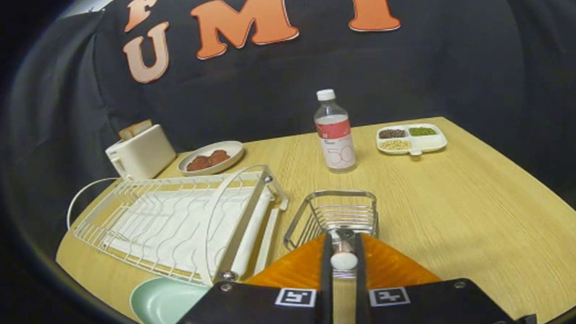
**Question:** Give me the direct distance from point (480, 101) to point (159, 230). Give it in centimeters.
**Answer:** 97.5 cm

**Question:** Could you tell me how far apart point (407, 222) and point (179, 49) really are? Give it in centimeters.
**Answer:** 90.4 cm

**Question:** What is the distance between point (151, 258) and point (451, 251), measured point to point? Give it in centimeters.
**Answer:** 43.5 cm

**Question:** Depth difference? point (267, 88) vs. point (159, 230). Give it in centimeters.
**Answer:** 34.2 cm

**Question:** Distance of point (179, 49) from the lens? Give it in centimeters.
**Answer:** 71.1 cm

**Question:** Where along the depth axis is point (151, 258), counting from the camera? Give it in centimeters.
**Answer:** 31.6 cm

